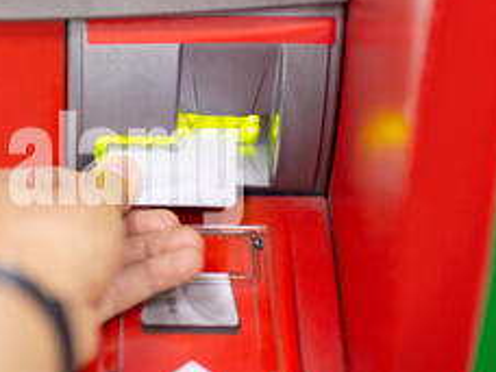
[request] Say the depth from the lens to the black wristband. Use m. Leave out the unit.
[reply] 0.516
